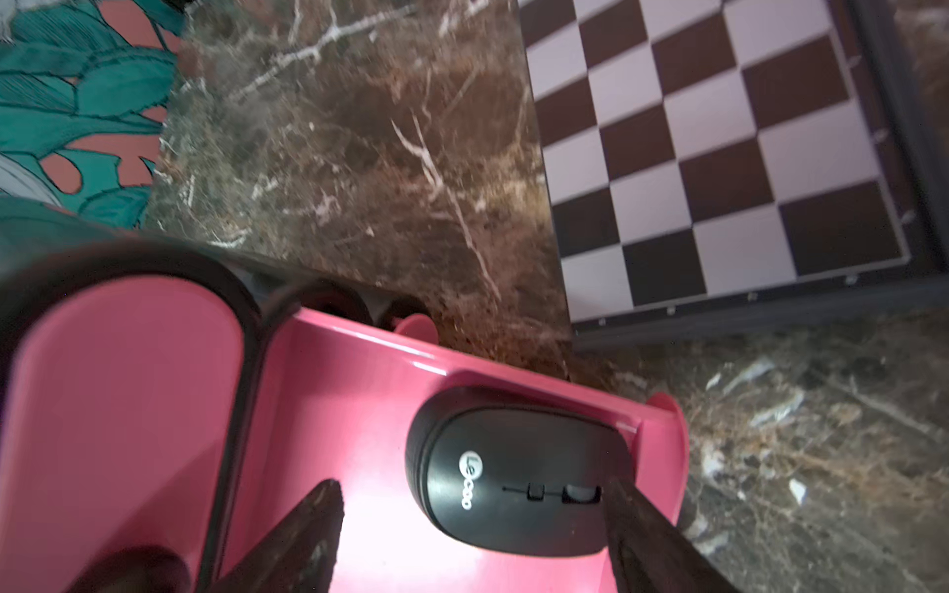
How far left/right must the TCP travel to sit in line with the black mouse? Roughly is fine.
Answer:
It's 16 millimeters right.
what's the forward distance to the black mouse from the fingertips along the approach axis
Roughly is fine.
Answer:
The black mouse: 28 millimeters.
